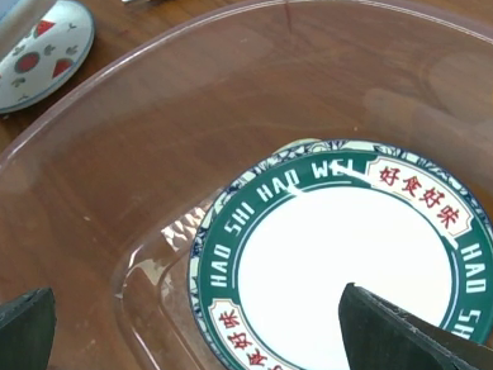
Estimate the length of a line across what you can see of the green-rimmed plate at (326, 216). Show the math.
True size ≈ 21.0 cm
Edge pixels: (209, 345), (471, 193)
Size in pixels = √((471 - 209)² + (345 - 193)²) = 303 px
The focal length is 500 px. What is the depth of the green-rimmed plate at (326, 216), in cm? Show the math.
Distance = focal length × true size / size in pixels = 500 × 21.0 / 303 = 34.7 cm
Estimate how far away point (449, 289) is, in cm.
32.6
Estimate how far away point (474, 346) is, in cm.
9.6
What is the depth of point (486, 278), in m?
0.314
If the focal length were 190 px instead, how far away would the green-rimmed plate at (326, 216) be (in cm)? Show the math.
Distance = focal length × true size / size in pixels = 190 × 21.0 / 303 = 13.2 cm
